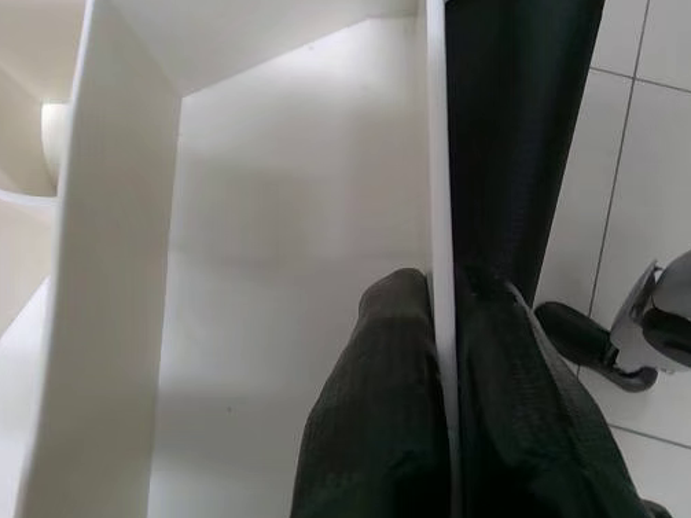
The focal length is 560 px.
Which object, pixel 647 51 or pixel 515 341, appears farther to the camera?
pixel 647 51

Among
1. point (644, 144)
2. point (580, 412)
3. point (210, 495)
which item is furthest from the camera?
point (644, 144)

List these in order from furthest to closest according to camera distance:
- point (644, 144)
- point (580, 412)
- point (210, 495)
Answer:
point (644, 144), point (210, 495), point (580, 412)

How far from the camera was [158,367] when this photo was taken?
13.4cm

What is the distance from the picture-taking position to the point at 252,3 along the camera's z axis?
0.455 feet

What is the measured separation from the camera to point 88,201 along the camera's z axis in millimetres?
121

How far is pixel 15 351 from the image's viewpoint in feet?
0.470

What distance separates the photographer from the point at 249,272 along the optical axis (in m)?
0.137

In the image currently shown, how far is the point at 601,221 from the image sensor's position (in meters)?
0.801

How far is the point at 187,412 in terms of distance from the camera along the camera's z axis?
12.9cm

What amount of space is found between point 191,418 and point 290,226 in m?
0.050

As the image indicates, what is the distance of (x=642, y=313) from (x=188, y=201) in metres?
0.449

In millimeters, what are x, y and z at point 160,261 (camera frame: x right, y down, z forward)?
(-46, 1, 142)

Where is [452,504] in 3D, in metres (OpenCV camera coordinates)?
(0.013, 0.029, 0.067)

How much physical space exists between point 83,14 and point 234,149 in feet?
0.152

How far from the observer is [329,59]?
152 mm

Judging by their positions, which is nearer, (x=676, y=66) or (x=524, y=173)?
(x=524, y=173)

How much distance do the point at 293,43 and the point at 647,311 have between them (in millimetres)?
423

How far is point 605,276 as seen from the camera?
2.557ft

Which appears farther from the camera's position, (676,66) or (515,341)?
(676,66)

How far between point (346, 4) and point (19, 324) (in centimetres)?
11.6

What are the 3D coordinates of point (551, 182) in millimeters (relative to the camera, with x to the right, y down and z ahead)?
(54, -20, 143)

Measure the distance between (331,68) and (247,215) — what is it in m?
0.046
